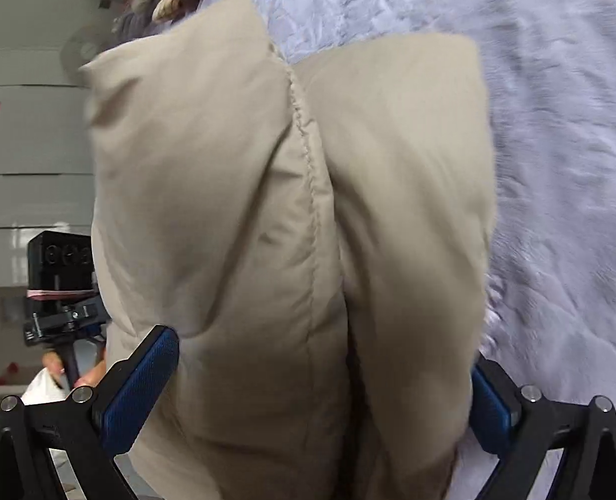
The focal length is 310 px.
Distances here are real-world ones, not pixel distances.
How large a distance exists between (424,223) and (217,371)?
0.079m

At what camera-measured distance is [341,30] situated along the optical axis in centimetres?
19.5

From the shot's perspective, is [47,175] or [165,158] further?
[47,175]

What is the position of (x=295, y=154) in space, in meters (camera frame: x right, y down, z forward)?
(-0.004, -0.027, 0.085)

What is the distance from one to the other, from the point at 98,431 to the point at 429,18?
252 millimetres

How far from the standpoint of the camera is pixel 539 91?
4.14 inches

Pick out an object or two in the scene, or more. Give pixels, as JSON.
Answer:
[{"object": "white cabinet fronts", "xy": [15, 134]}]

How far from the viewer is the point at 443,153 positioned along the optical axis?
0.076m

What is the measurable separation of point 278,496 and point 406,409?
0.071 metres

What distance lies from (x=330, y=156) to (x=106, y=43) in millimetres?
2302

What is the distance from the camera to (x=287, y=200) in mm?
86

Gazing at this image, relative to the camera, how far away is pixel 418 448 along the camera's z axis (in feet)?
0.257

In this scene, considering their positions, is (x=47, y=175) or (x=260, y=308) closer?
(x=260, y=308)

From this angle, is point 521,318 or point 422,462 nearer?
point 422,462

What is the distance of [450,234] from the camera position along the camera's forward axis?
7.6cm

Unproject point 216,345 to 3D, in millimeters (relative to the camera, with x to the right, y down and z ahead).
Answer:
(-29, 31, 93)

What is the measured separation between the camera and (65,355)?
235mm

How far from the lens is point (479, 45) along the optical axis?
0.124 m
